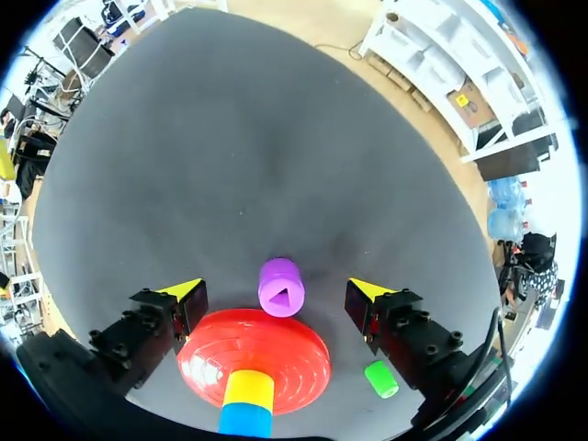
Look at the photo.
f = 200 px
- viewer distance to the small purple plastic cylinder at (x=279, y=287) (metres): 0.117
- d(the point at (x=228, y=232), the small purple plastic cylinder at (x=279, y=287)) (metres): 0.075
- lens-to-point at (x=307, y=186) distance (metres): 0.172
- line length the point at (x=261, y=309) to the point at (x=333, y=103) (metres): 0.219
